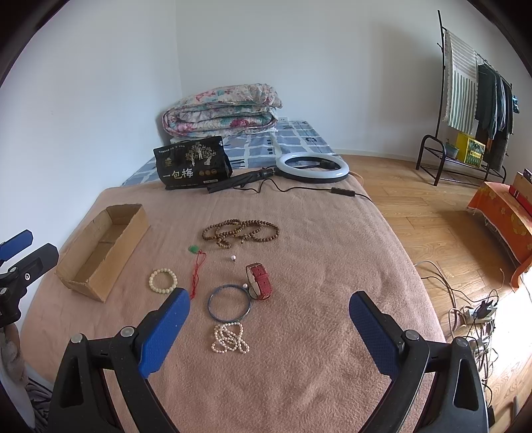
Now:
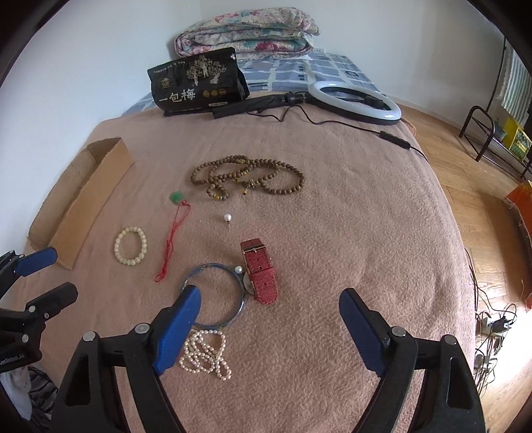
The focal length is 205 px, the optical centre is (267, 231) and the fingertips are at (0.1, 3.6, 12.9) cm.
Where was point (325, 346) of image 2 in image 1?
[307, 321]
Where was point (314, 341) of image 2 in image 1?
[299, 319]
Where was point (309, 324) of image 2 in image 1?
[294, 310]
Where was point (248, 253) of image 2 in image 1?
[252, 268]
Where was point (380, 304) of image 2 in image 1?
[338, 293]
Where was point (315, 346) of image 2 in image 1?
[300, 322]
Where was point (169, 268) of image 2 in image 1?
[197, 291]
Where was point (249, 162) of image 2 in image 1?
[241, 223]
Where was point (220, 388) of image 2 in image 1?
[243, 360]
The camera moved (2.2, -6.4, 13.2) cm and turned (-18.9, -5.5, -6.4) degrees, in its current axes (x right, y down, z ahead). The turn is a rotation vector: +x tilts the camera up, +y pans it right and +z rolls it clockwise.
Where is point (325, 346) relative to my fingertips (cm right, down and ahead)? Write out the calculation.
In image 1: (307, 321)
Lens distortion: too large to triangulate
Depth by eye ≈ 16.5 cm
Right of the camera ≈ 5.4 cm
Down from the camera ≈ 10.8 cm
Offset = (right, down, depth) - fingertips = (5.4, 10.8, 16.5) - (0.1, 3.6, 12.9) = (5.3, 7.2, 3.6) cm
If I closed now, would that point be between the fingertips? no
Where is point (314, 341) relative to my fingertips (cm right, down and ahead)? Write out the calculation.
In image 1: (299, 319)
Lens distortion: large, but it mostly cancels out here
Corrected for the turn = (299, 319) rotated by (18.9, 5.5, 6.4) degrees = (310, 251)
Disparity in y = 251 - 341 = -90 px
Pixels from centre = 251 - 231 = 20 px
Depth = (focal length * move down - pixels from centre * move ahead) / disparity = (205 * (-6.4) - 20 * 13.2) / (-90) = (-1312 - 264) / (-90) = -1576 / (-90) = 17.5 cm
Right of the camera ≈ 4.5 cm
Down from the camera ≈ 10.7 cm
Offset = (right, down, depth) - fingertips = (4.5, 10.7, 17.5) - (0.1, 3.6, 12.9) = (4.4, 7.1, 4.6) cm
If I closed now, would that point be between the fingertips? no
